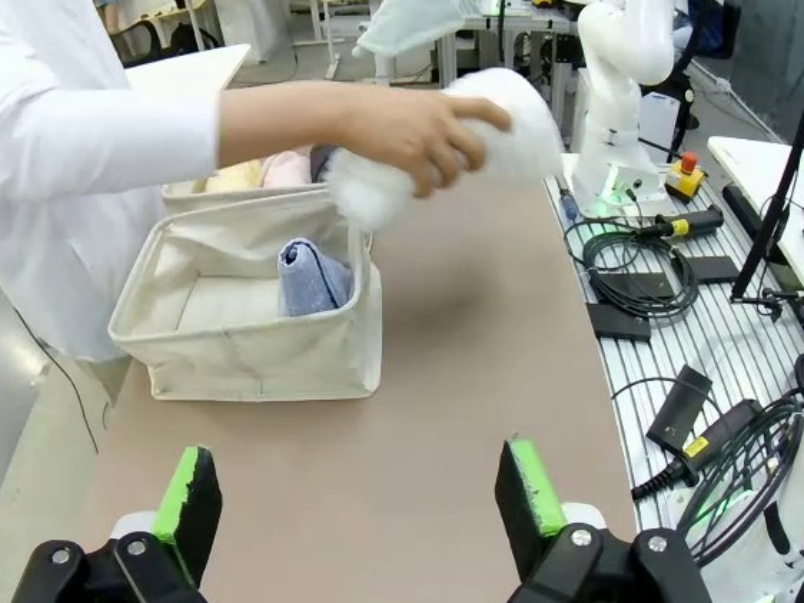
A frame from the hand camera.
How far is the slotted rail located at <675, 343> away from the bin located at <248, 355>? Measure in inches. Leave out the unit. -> 26.6
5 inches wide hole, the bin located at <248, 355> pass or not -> Nope.
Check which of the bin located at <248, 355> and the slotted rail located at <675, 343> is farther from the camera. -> slotted rail
